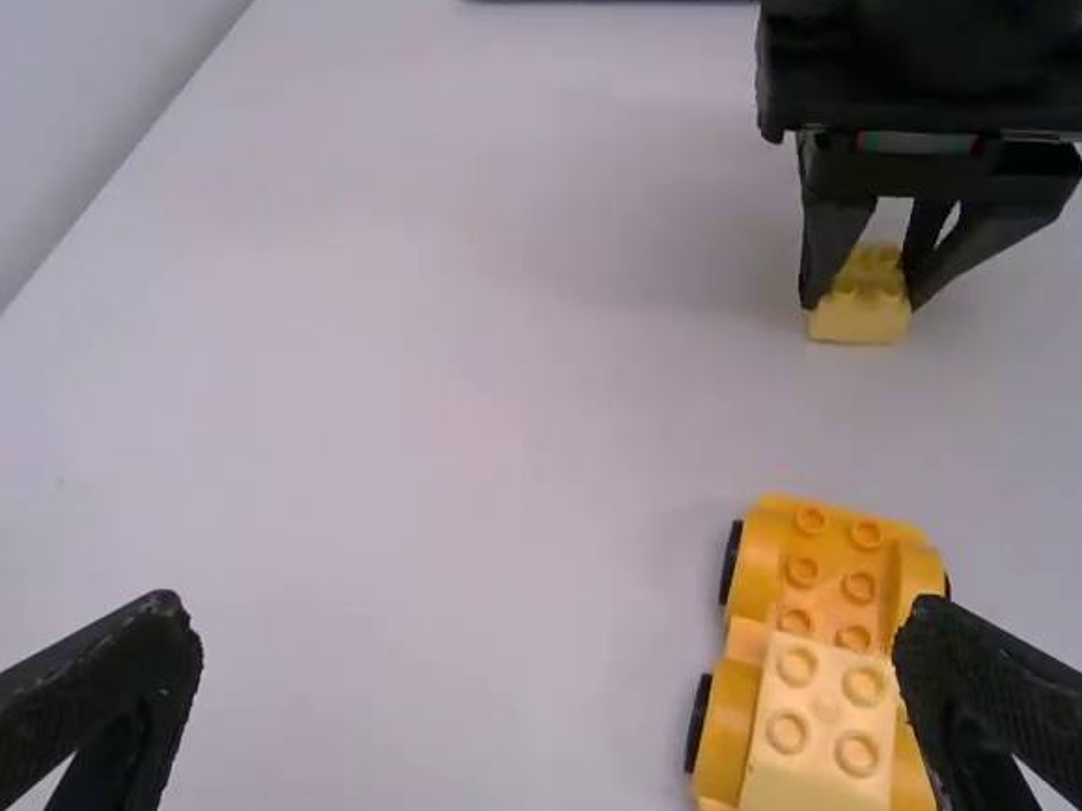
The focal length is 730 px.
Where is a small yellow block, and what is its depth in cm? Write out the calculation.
Pixel: (859, 316)
Edges: (825, 293), (907, 293)
Apparent size = 907 − 825 = 82 px
Real size ≈ 2.8 cm
Distance from the camera = focal length × real size / apparent size = 730 × 2.8 / 82 = 24.9 cm
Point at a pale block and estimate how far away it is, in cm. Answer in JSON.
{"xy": [821, 737], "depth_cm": 17.3}
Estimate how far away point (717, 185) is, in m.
0.337
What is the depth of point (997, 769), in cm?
8.0
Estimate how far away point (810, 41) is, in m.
0.210
